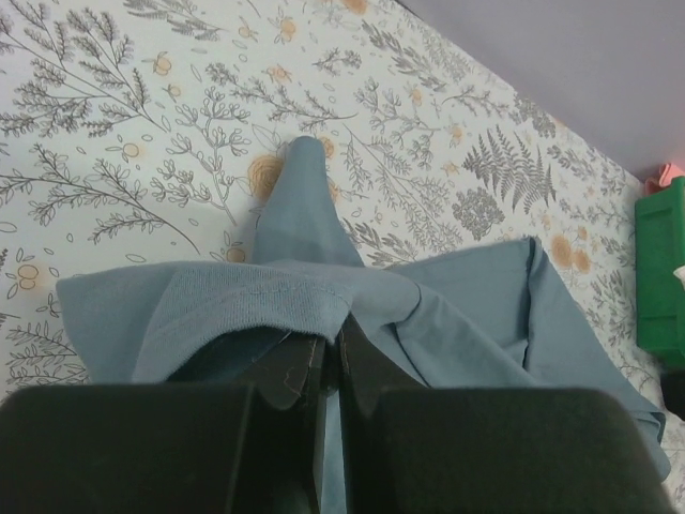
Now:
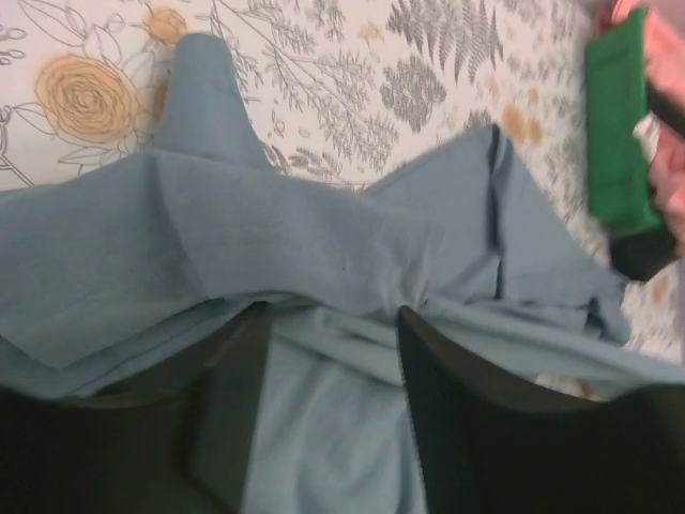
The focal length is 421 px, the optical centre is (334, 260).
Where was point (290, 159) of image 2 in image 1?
[382, 239]
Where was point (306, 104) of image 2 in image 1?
[399, 206]
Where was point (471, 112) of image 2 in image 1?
[524, 234]
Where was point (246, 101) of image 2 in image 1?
[360, 197]
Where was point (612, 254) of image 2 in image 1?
[663, 389]
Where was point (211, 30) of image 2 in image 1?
[347, 153]
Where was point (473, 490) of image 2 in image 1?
on the gripper
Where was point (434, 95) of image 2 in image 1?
[494, 216]
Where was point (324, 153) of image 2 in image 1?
[406, 240]
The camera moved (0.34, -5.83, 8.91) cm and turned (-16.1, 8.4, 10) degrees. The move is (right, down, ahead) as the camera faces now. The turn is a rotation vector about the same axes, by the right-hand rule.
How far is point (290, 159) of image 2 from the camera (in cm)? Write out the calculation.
In image 1: (382, 239)
Lens distortion: small
With the camera's turn undone = (382, 239) rotated by (16.1, -8.4, -10) degrees = (306, 113)
Shift in y = 113 - 159 = -46 px
Pixels from centre = 113 - 260 = -147 px
Depth = (focal length × move down - pixels from centre × move ahead) / shift = (421 × (-5.83) - (-147) × 8.91) / (-46) = (-2454.43 - (-1309.77)) / (-46) = -1144.66 / (-46) = 24.9 cm
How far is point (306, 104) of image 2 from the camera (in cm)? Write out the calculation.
In image 1: (399, 206)
Lens distortion: small
With the camera's turn undone = (399, 206) rotated by (16.1, -8.4, -10) degrees = (317, 73)
Shift in y = 73 - 104 = -31 px
Pixels from centre = 73 - 260 = -187 px
Depth = (focal length × move down - pixels from centre × move ahead) / shift = (421 × (-5.83) - (-187) × 8.91) / (-31) = (-2454.43 - (-1666.17)) / (-31) = -788.26 / (-31) = 25.4 cm
